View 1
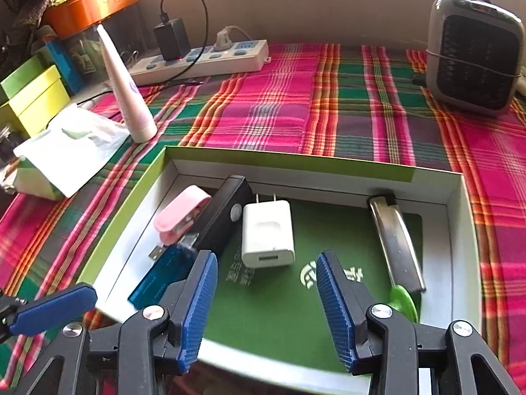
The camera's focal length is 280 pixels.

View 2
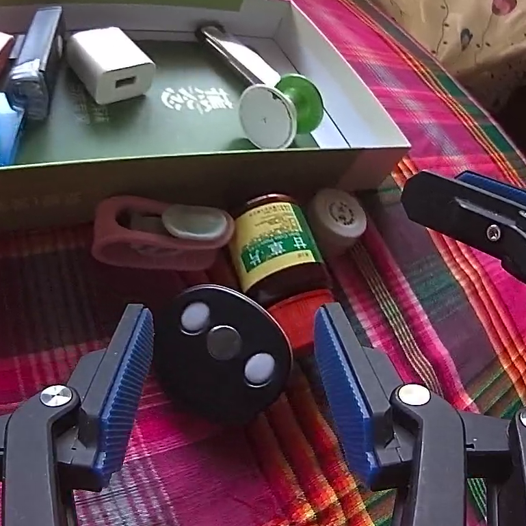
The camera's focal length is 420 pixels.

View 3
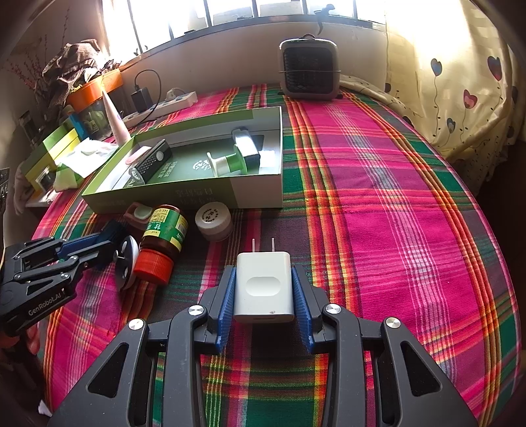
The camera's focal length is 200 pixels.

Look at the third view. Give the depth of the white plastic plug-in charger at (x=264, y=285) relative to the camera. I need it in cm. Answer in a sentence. It's roughly 10.7 cm from the lens.
